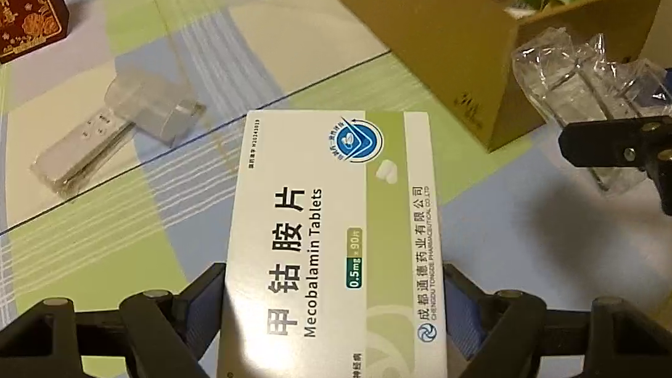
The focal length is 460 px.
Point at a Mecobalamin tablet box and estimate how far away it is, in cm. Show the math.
Location: (338, 248)
Edge pixels: (227, 254), (440, 259)
Span in the image = sqrt((440 - 227)^2 + (259 - 254)^2) = 213 px
Actual span ≈ 6.7 cm
Depth = focal length * actual span / span in the image = 460 * 6.7 / 213 = 14.5 cm
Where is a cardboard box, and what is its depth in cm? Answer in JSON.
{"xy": [473, 14], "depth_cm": 30.1}
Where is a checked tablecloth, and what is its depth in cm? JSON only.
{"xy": [54, 224], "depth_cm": 33.9}
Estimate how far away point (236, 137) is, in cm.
39.0
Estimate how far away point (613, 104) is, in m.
0.17
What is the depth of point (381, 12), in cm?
43.0
